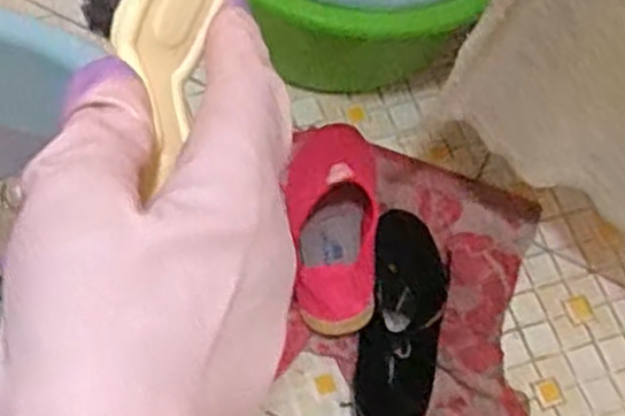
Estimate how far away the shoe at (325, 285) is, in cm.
75.8
